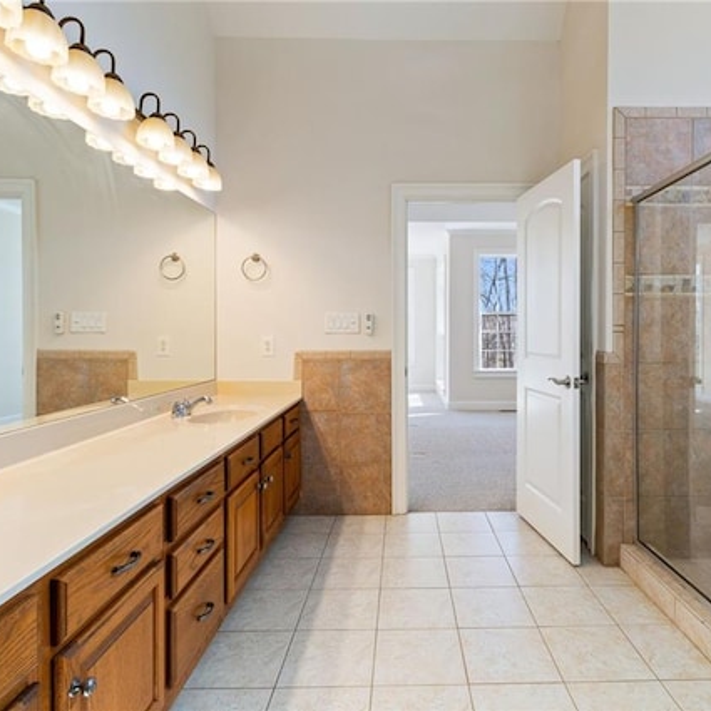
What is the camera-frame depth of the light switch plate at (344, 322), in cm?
301.8
